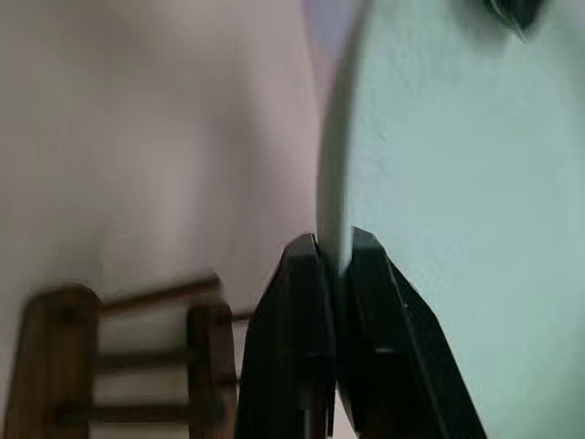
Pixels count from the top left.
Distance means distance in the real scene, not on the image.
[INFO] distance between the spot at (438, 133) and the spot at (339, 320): 0.08 m
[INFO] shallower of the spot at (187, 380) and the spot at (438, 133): the spot at (438, 133)
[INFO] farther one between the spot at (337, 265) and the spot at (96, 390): the spot at (96, 390)
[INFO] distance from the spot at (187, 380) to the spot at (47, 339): 0.09 m
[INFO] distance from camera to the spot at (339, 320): 0.07 m
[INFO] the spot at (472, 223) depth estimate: 0.13 m
